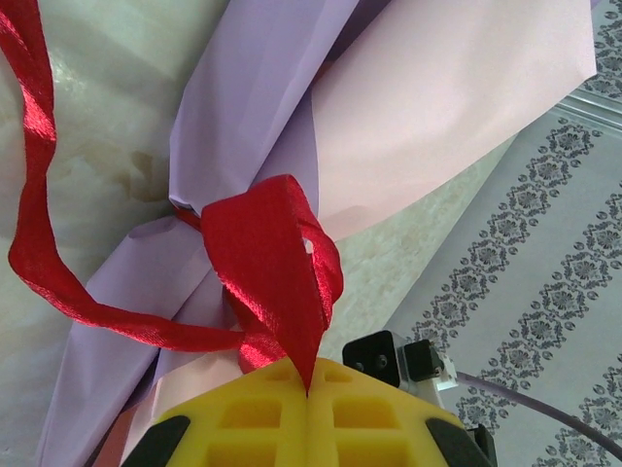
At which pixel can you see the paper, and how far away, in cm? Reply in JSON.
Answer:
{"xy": [243, 107], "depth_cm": 13.0}

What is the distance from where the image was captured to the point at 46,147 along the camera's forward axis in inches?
4.74

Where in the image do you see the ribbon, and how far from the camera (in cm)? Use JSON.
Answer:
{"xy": [267, 262], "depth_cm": 7.5}

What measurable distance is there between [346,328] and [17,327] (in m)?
0.41

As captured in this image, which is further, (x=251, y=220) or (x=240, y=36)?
(x=240, y=36)

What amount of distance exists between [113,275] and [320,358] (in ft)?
0.29

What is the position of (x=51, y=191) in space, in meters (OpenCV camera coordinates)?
(-0.089, -0.016, 0.134)

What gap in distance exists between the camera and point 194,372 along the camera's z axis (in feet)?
0.44

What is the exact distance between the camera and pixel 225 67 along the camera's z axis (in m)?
0.13

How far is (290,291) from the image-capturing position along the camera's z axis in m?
0.07

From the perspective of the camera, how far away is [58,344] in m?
0.17

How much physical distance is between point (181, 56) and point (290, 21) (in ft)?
0.15

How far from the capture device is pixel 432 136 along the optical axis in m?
0.15

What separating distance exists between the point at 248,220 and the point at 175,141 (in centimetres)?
8.1

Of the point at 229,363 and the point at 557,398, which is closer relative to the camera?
the point at 229,363

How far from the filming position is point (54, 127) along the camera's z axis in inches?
4.73

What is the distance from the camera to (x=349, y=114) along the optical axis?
13.9cm

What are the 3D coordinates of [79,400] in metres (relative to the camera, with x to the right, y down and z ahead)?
(-0.078, 0.056, 0.130)

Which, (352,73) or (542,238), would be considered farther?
(542,238)
